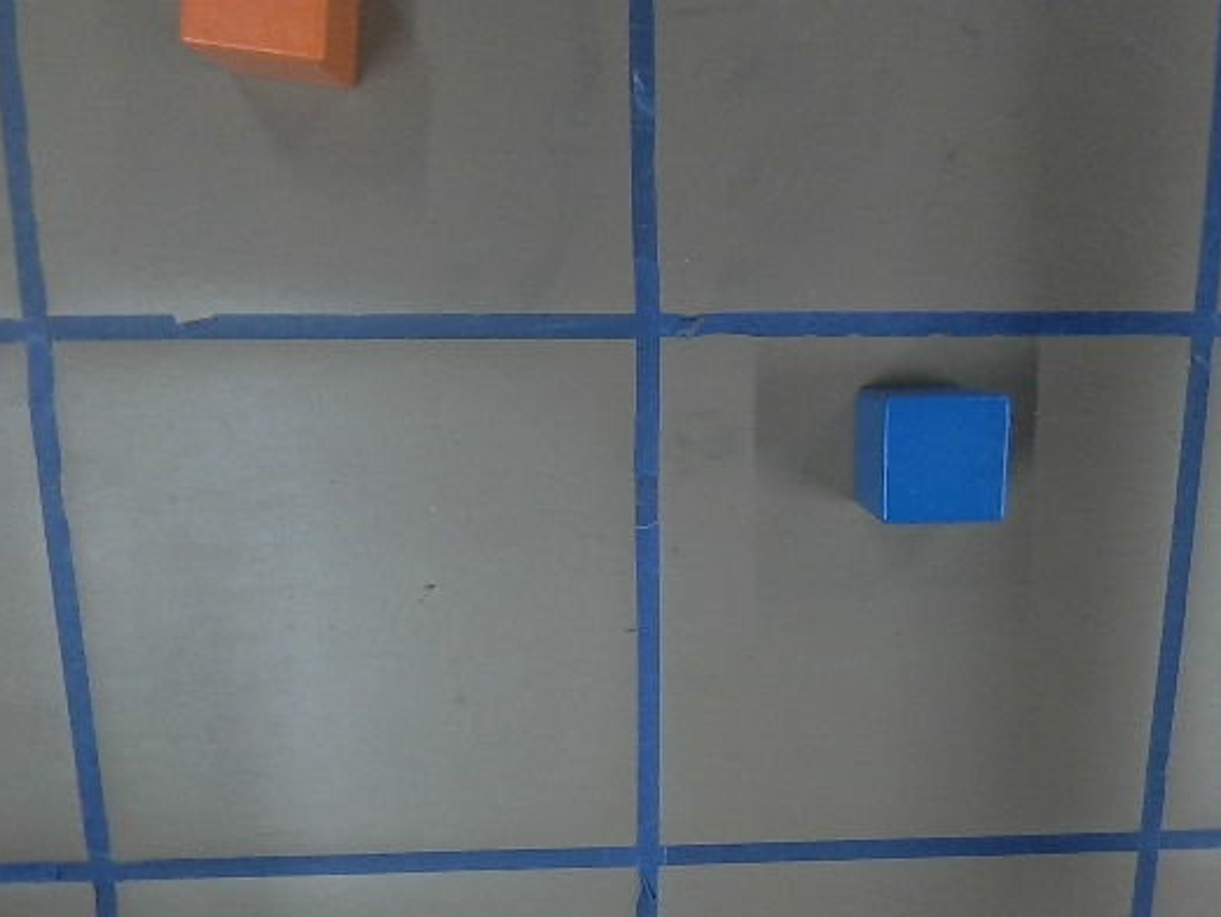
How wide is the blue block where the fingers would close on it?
2.3 inches
